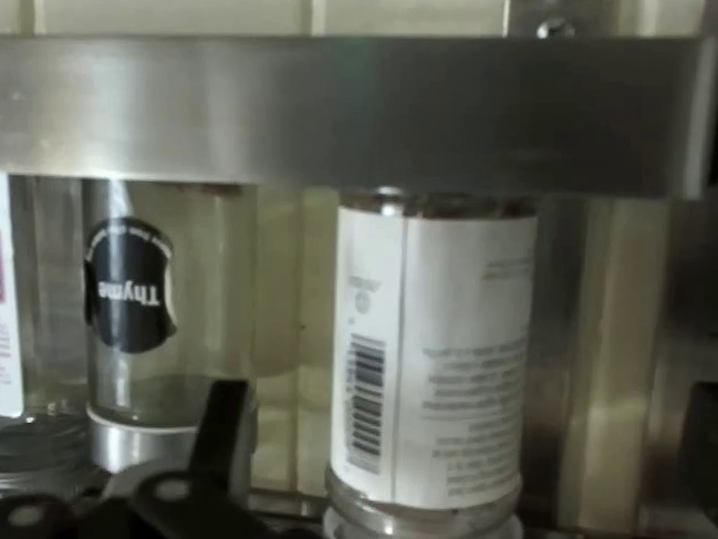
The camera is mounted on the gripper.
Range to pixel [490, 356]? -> ~157 millimetres
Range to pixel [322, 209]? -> ~230 millimetres
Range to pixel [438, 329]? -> ~153 millimetres
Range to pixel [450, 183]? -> ~136 millimetres
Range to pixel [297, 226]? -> ~233 millimetres
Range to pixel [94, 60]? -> ~142 millimetres
